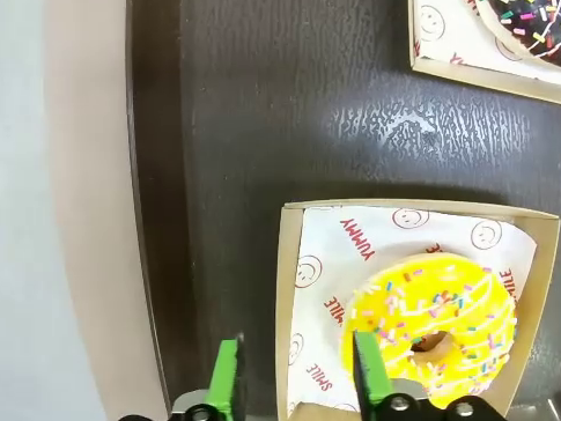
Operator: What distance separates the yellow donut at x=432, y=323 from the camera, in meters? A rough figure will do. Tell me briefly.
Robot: About 0.18 m.
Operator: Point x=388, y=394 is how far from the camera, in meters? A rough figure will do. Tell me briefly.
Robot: About 0.10 m from the camera.
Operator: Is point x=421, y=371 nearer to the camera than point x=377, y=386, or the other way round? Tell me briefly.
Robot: Going with point x=377, y=386.
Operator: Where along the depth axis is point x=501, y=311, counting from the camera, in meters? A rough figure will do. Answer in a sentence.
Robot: I'd estimate 0.18 m.
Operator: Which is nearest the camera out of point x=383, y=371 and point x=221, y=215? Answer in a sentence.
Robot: Point x=383, y=371 is the nearer one.
